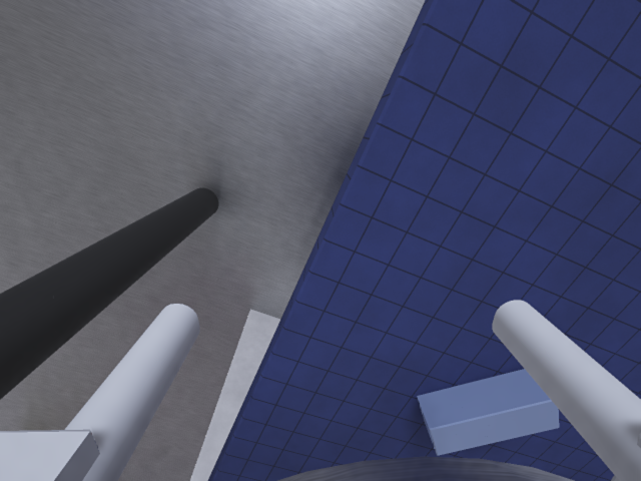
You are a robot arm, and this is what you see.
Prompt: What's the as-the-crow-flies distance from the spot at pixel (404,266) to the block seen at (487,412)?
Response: About 13.7 cm.

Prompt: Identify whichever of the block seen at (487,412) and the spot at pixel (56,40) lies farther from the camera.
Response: The spot at pixel (56,40).

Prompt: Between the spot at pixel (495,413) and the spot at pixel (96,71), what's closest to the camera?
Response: The spot at pixel (495,413).

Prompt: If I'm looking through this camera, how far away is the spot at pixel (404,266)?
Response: About 21.0 cm.

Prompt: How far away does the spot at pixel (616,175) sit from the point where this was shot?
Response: About 18.9 cm.

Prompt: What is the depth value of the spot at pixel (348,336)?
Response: About 23.3 cm.

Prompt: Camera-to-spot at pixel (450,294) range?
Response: About 22.0 cm.

